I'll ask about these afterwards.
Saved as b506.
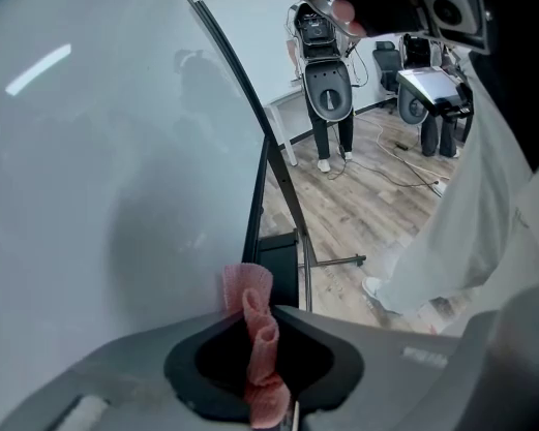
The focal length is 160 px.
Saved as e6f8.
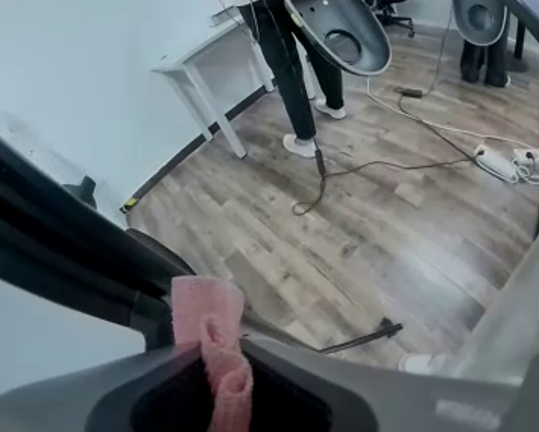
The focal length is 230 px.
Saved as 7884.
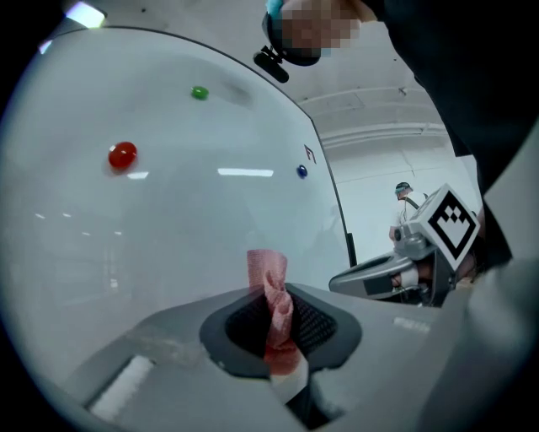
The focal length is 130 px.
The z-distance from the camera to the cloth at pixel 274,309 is 8 cm.
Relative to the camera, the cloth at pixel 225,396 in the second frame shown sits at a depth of 7 cm.
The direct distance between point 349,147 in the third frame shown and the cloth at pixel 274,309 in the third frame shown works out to 269 cm.
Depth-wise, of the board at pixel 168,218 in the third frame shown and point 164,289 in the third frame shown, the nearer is point 164,289 in the third frame shown.
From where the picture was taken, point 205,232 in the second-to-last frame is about 133 cm away.
